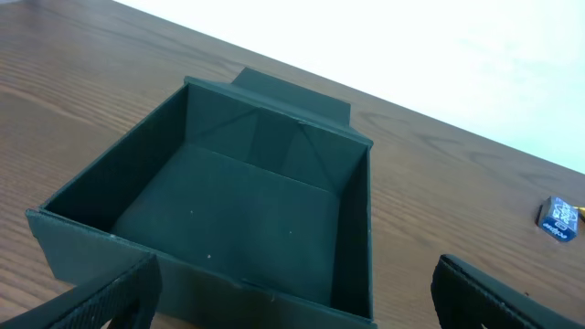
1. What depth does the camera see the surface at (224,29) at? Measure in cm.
Depth: 58.9 cm.
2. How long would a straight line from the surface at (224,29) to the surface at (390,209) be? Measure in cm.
47.3 cm or so.
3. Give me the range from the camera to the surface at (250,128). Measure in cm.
31.3 cm.
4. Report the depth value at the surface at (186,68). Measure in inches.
Around 18.8 in.
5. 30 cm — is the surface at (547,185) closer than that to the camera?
No.
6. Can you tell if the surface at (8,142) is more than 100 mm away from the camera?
Yes.
